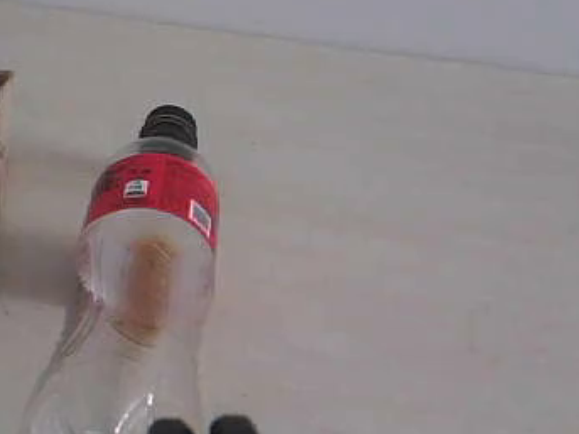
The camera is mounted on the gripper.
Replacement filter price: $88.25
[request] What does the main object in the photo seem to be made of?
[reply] Clear plastic
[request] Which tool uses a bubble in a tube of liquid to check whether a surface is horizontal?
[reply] A spirit level
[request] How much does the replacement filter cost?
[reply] The replacement filter costs $88.25.
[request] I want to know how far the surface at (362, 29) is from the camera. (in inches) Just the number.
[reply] 25.6
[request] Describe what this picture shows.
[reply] A clear bottle with a red label and a dark cap lies on a pale surface, with part of a brownish object at the left edge.
